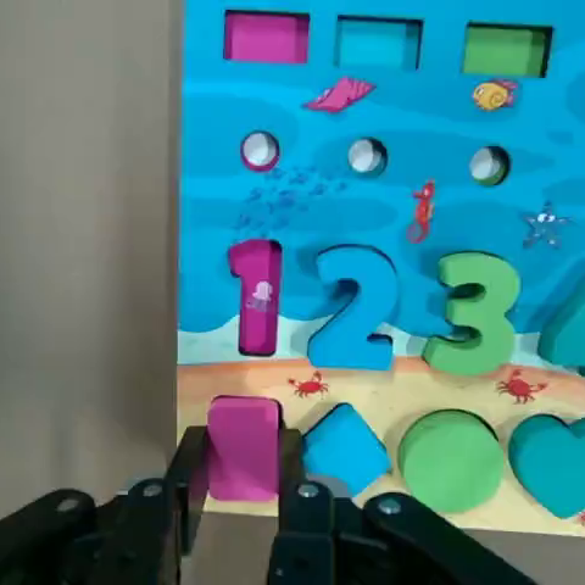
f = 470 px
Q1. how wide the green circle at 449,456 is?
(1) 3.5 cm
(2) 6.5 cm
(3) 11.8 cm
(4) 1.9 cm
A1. 1

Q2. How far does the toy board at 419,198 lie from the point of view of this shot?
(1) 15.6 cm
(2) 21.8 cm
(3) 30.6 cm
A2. 1

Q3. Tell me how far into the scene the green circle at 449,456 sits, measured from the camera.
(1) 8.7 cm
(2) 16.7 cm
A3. 2

